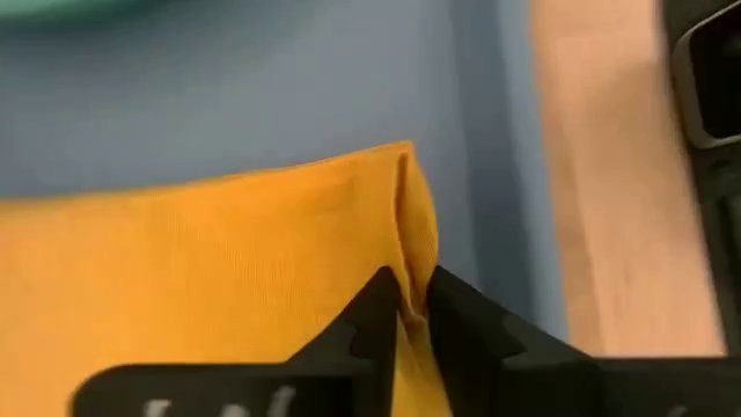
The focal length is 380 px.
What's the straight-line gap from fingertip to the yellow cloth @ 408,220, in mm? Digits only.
17

